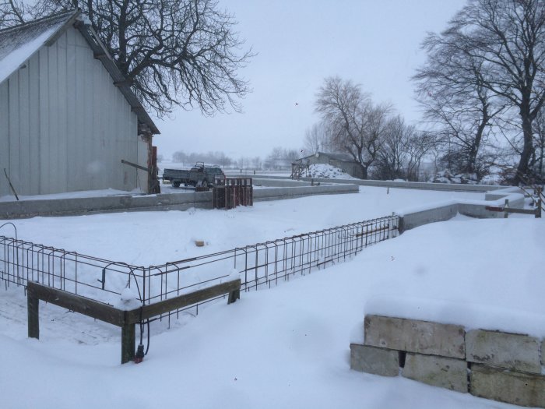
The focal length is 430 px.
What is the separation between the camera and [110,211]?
39.2 feet

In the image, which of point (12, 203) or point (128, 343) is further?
point (12, 203)

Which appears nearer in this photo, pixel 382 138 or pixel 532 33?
pixel 532 33

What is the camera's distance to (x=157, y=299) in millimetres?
6637

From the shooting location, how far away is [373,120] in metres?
45.2

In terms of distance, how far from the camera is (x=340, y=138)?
46.6 metres

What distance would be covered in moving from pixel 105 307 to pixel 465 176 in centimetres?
3168

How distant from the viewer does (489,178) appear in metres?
32.9

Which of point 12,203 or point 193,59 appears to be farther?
point 193,59

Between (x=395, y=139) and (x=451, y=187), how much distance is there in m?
18.3

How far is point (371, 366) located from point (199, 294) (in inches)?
78.8

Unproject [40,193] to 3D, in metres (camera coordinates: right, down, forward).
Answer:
(-6.86, -0.32, 12.75)

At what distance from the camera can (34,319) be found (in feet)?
15.5

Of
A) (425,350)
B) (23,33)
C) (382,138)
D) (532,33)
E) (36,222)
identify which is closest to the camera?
(425,350)

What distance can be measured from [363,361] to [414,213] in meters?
7.88

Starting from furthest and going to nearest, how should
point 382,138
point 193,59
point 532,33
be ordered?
1. point 382,138
2. point 532,33
3. point 193,59

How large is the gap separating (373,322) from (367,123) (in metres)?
43.6

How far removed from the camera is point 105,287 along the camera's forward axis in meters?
6.83

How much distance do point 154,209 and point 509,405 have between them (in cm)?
1135

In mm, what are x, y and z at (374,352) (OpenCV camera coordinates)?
(841, 1225, 3566)

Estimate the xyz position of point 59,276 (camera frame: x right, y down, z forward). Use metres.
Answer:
(-3.20, 1.08, 6.46)

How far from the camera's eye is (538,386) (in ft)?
10.0

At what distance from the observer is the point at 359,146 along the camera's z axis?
45.4 meters
